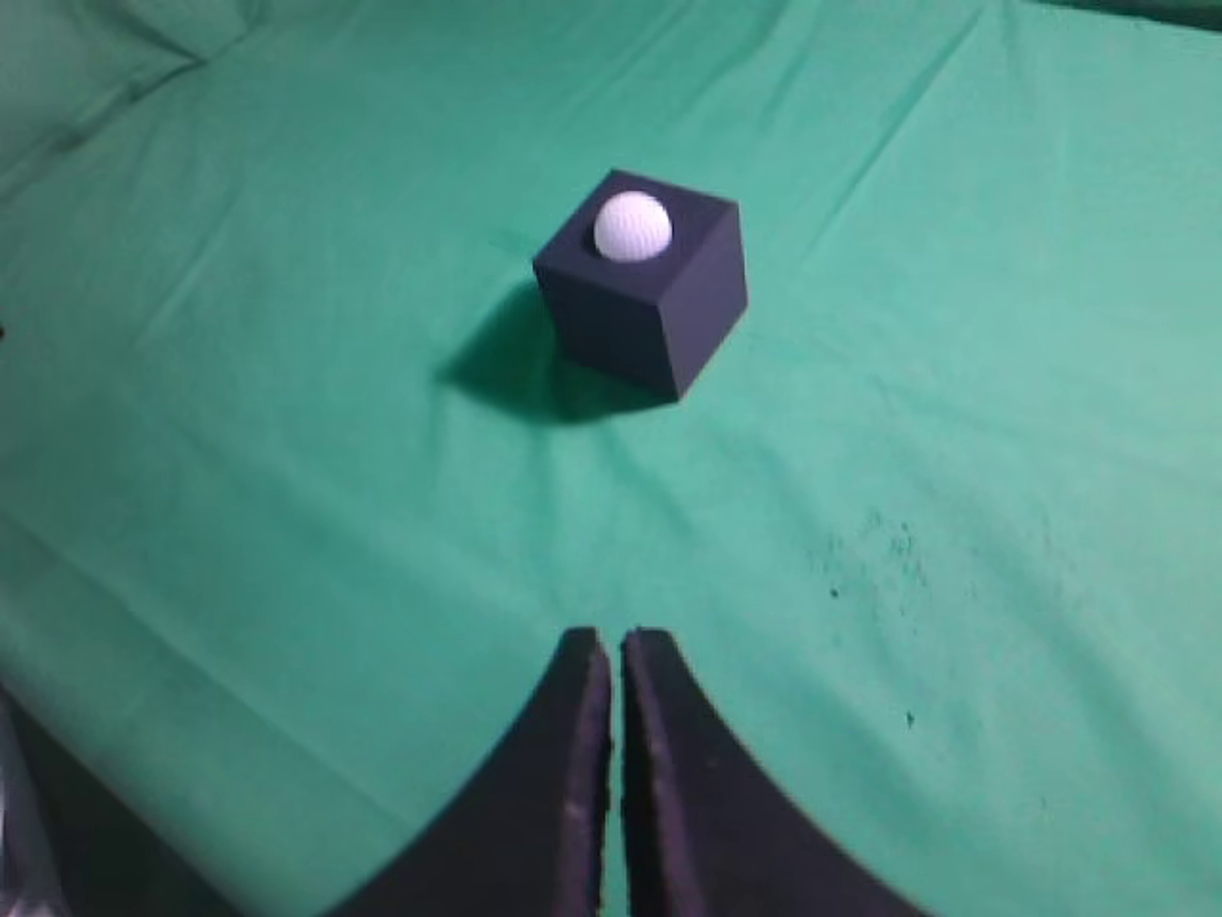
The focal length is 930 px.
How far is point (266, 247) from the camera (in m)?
0.670
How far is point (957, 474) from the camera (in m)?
0.453
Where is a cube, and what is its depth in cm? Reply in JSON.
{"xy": [650, 295], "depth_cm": 44.8}
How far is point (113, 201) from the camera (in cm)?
74.8
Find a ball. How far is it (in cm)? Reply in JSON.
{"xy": [631, 228], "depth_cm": 46.2}
